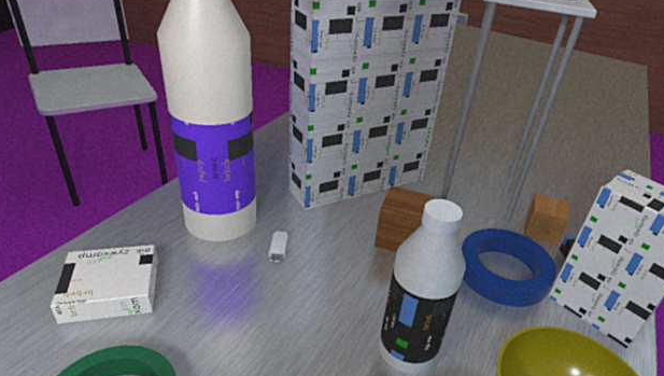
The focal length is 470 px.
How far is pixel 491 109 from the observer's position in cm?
97.8

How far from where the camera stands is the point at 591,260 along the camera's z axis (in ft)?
1.552

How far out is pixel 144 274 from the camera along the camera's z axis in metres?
0.487

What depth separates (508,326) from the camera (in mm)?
488

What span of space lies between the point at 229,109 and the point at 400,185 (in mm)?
311

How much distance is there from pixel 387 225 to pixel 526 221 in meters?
0.217

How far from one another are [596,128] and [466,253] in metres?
0.582

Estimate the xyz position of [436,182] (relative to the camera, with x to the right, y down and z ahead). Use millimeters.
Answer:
(164, -8, 721)

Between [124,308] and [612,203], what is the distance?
48.8cm

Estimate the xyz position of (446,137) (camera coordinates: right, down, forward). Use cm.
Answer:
(21.1, -9.3, 85.3)

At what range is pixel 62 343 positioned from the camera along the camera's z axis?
0.443 meters

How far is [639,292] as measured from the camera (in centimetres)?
44.3

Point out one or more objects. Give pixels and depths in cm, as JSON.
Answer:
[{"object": "bottle", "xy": [209, 102], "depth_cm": 47.7}, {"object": "plug", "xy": [278, 247], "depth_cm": 56.1}, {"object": "box", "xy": [631, 253], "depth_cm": 43.9}, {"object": "cube", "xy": [547, 219], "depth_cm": 59.7}]

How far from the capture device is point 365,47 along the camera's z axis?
550 millimetres

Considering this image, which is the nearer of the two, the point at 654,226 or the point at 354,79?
the point at 654,226

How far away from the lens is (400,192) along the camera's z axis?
23.14 inches
